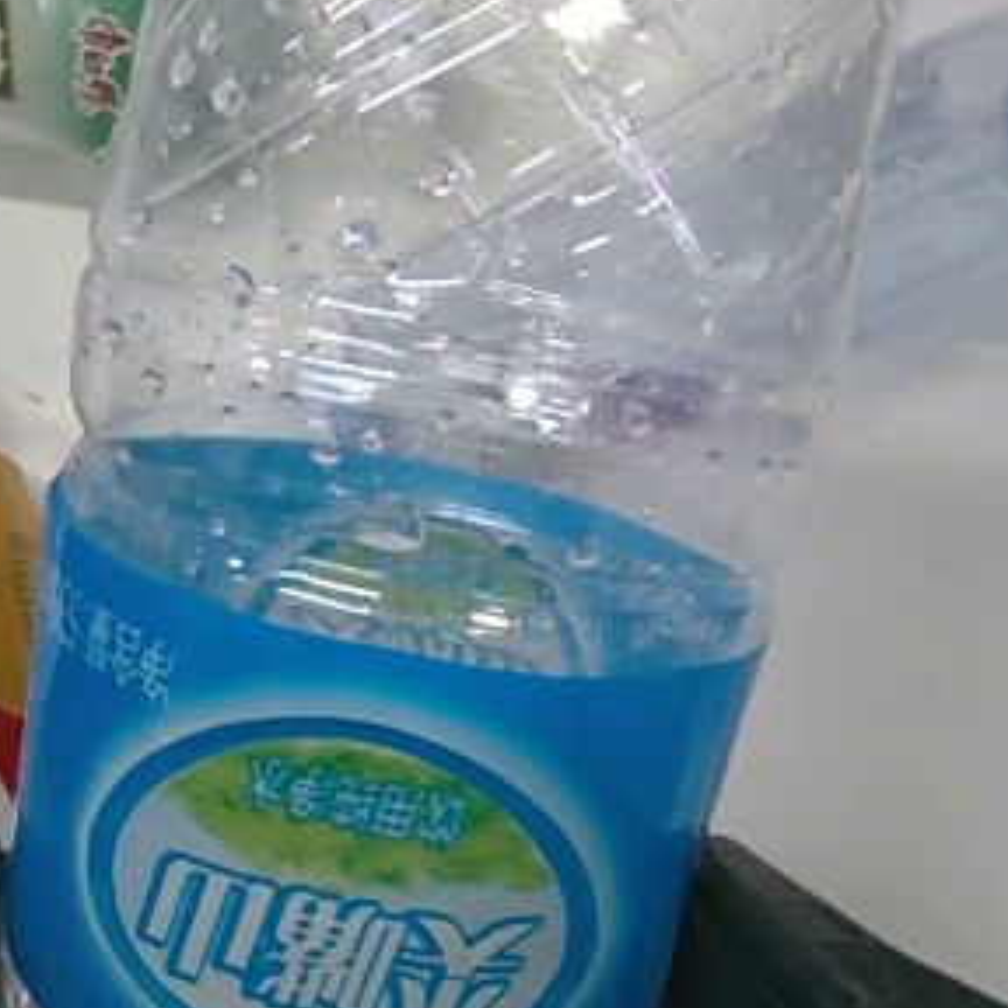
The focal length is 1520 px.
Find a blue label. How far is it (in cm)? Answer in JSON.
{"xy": [358, 831], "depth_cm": 10.4}
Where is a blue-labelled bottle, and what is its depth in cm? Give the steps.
Position in the image: (470, 306)
Opposite edges: (49, 579), (740, 710)
Span in the image = sqrt((740 - 49)**2 + (710 - 579)**2) = 703 px
True span ~ 5.2 cm
Depth = focal length * true span / span in the image = 1520 * 5.2 / 703 = 11.2 cm
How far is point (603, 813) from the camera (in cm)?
10.7
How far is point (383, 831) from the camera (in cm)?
10.4
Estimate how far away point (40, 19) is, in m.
0.318
